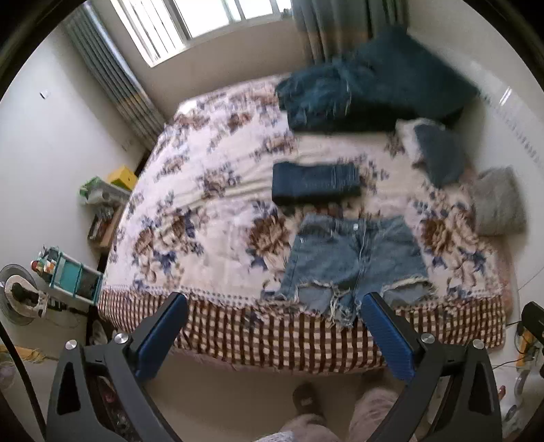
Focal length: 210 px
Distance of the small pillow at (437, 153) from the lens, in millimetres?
441 millimetres

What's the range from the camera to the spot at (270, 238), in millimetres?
503 millimetres

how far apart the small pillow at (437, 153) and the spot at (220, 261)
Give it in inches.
26.5 inches

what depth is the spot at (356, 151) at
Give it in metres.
0.583 metres

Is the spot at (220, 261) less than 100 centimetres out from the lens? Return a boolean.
true

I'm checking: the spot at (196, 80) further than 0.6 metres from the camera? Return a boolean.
true

